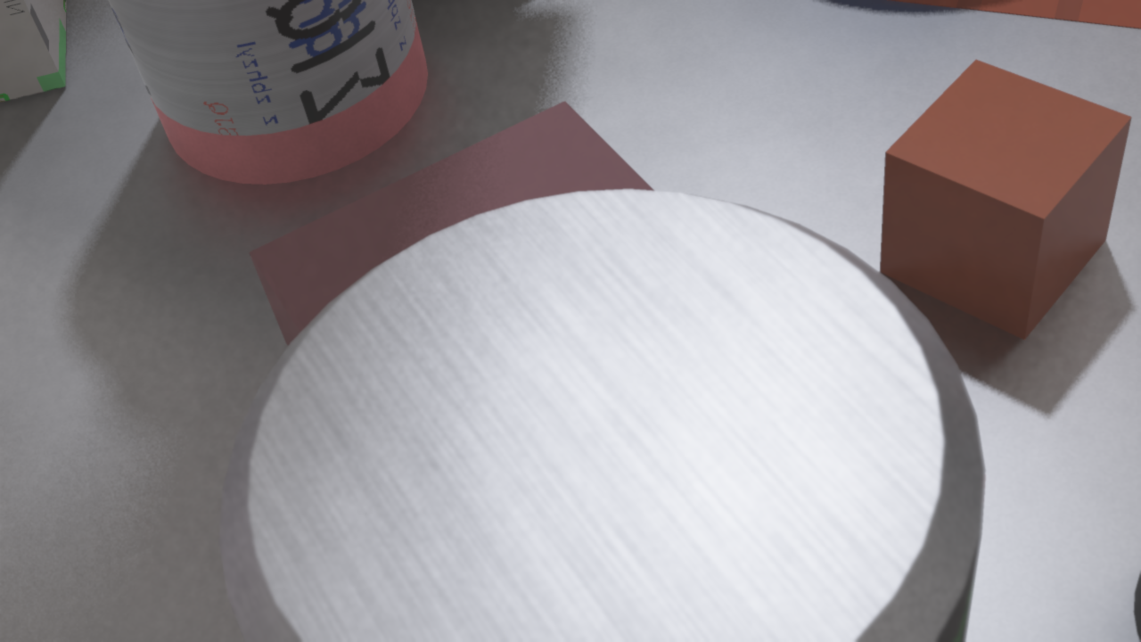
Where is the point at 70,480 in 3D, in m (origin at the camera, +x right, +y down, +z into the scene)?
(-0.098, 0.031, 0.286)

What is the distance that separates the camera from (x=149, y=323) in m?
0.313

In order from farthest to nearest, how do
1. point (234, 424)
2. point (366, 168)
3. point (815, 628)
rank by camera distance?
point (366, 168)
point (234, 424)
point (815, 628)

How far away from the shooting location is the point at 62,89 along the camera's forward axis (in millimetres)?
373

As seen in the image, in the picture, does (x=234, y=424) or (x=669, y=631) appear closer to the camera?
(x=669, y=631)

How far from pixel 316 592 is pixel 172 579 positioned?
0.485 ft

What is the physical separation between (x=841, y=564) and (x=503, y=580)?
3.0cm

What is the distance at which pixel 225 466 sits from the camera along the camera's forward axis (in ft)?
0.930

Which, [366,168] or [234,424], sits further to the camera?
[366,168]

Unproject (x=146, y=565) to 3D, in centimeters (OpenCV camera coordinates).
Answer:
(-7.9, 4.5, 27.0)

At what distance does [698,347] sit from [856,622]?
0.110 ft

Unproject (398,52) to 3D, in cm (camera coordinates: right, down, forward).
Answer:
(-4.0, -6.2, 33.5)

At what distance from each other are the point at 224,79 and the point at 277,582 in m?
0.205

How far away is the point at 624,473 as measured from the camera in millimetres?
135

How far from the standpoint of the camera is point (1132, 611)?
0.784 feet

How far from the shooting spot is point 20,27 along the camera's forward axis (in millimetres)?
358

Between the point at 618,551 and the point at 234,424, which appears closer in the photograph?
the point at 618,551

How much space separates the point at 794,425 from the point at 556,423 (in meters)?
0.023

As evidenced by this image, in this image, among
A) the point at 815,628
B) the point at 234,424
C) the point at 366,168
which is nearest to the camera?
the point at 815,628

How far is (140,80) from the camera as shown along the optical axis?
0.372 metres

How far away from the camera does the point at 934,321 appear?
28.6 centimetres

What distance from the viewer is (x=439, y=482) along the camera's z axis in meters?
0.137
